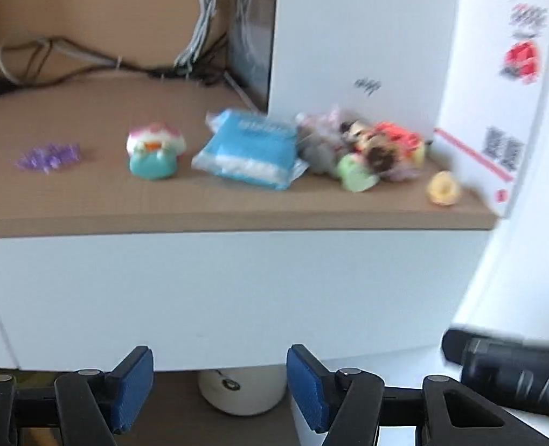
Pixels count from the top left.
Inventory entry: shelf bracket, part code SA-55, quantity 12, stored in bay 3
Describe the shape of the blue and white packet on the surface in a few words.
Roughly rectangular, like a small pillow

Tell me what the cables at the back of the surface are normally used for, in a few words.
Carrying power or data

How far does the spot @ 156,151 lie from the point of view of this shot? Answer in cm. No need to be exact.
The depth is 31 centimeters.

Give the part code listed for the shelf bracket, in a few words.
SA-55

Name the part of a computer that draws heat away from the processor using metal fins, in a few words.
The heat sink

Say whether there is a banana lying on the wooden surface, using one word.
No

